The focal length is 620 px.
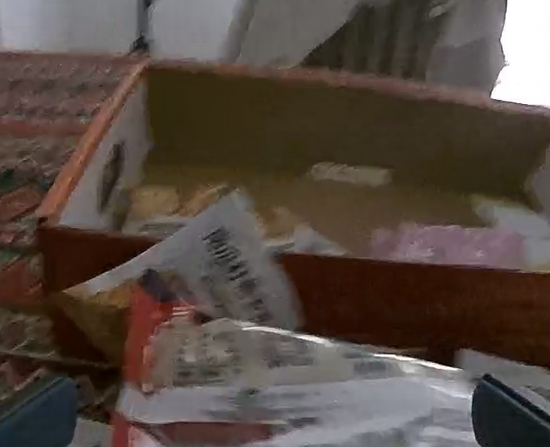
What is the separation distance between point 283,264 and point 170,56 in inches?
69.49

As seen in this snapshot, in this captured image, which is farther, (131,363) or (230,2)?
(230,2)

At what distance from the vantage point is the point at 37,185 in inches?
15.77

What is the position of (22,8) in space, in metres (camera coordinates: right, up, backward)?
(-0.628, 0.535, -1.398)

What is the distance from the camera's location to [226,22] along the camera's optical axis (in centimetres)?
189.0

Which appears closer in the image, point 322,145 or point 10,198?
point 10,198

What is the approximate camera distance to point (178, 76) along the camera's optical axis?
1.411 ft

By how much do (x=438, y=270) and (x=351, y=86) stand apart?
0.23m

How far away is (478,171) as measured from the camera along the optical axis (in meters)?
0.47

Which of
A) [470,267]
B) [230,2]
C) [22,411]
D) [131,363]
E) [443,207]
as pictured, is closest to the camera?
[22,411]

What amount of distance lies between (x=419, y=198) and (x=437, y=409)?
297 millimetres

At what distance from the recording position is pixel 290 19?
1180 millimetres

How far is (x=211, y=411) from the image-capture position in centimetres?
16.1

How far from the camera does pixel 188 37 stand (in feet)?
6.19

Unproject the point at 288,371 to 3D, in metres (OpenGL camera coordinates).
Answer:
(0.004, -0.042, -0.173)

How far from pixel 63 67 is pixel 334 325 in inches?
19.29

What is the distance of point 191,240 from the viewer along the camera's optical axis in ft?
0.71

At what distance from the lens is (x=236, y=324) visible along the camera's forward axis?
0.605 feet

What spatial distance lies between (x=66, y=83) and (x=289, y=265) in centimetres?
43.4

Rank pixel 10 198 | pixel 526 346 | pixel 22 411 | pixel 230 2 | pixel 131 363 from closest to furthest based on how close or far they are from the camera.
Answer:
pixel 22 411, pixel 131 363, pixel 526 346, pixel 10 198, pixel 230 2

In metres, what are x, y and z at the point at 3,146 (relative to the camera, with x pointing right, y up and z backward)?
(-0.209, 0.060, -0.446)

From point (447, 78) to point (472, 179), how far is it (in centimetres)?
81.2

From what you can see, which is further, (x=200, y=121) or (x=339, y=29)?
(x=339, y=29)
